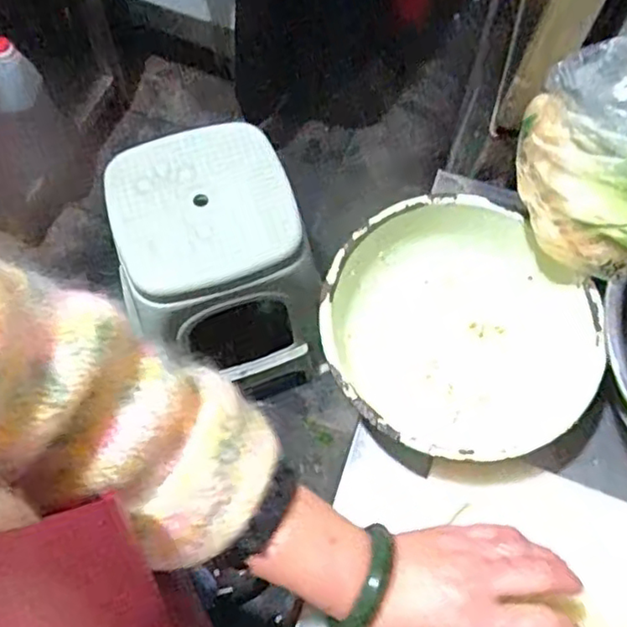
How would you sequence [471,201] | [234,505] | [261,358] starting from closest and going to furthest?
[234,505] → [471,201] → [261,358]

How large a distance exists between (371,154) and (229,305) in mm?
866

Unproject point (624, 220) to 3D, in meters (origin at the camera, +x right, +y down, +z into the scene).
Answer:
(0.235, -0.070, 0.489)

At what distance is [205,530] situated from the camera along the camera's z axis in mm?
343

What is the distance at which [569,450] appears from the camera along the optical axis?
22.16 inches

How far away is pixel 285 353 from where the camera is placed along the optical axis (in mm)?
1264

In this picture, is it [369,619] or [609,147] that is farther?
[609,147]

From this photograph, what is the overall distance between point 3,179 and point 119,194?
0.695m

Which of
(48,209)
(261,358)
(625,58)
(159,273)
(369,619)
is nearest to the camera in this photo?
(369,619)

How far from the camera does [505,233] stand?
59.5 centimetres

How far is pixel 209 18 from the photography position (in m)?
1.534

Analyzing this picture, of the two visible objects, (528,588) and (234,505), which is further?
(528,588)

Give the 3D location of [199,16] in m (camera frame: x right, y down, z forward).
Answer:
(-0.269, -0.703, 1.526)

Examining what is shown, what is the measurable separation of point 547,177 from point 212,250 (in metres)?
0.604

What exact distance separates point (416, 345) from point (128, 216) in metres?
0.598

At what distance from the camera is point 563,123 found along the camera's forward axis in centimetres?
49.3

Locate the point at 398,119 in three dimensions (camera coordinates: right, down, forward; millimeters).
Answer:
(228, -521, 1732)

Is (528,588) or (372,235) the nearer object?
(528,588)

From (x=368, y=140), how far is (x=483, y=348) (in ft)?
4.046

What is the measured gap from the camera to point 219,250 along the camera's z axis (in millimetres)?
1012

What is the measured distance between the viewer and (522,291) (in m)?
0.603

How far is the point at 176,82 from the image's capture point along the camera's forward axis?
1685 millimetres

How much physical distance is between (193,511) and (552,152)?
0.383 meters
